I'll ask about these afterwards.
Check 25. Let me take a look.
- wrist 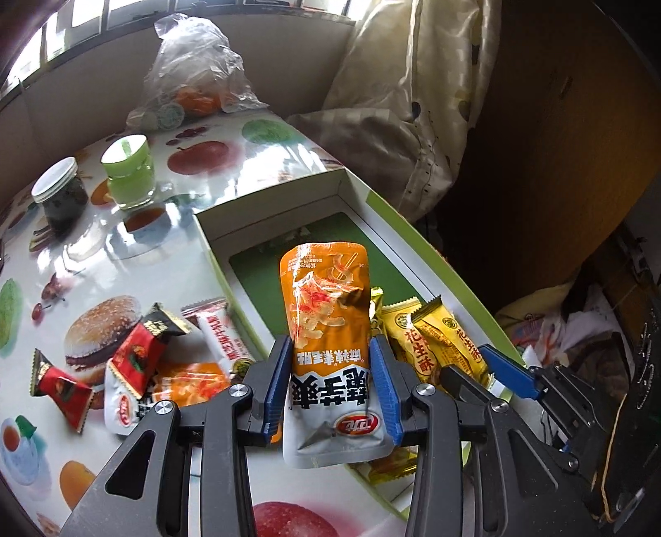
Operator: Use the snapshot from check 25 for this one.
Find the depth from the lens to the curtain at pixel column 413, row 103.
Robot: around 41.4 cm
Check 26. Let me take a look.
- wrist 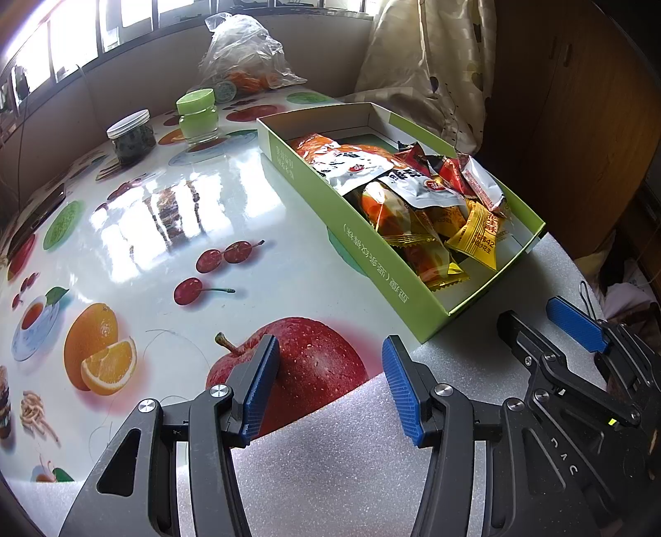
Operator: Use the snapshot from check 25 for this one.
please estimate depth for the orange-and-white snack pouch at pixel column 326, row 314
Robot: around 12.2 cm
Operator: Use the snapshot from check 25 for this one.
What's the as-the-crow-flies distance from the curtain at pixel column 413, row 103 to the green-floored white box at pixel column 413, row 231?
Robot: around 40.2 cm
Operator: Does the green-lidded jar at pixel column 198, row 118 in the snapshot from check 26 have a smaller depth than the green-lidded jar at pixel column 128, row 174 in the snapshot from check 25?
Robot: no
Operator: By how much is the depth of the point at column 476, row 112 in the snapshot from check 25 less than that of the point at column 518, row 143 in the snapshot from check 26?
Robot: 14.1 cm
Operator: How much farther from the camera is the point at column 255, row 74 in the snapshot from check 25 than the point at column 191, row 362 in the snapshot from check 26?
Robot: 29.4 cm
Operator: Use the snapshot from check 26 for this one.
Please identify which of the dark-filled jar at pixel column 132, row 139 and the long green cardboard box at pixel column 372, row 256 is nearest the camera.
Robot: the long green cardboard box
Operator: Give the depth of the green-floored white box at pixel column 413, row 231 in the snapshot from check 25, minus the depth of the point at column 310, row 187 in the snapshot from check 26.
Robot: 2.8 cm
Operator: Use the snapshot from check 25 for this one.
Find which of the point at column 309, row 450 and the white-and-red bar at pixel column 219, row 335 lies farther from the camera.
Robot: the white-and-red bar at pixel column 219, row 335
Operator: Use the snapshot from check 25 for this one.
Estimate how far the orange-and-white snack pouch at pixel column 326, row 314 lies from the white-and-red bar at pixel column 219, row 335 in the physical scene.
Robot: around 6.8 cm
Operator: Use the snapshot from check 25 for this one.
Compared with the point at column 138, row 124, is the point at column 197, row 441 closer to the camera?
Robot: yes
